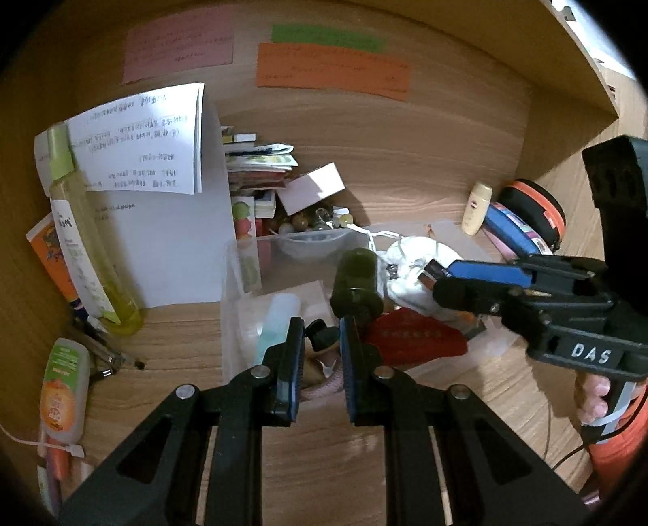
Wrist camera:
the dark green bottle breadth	33 millimetres
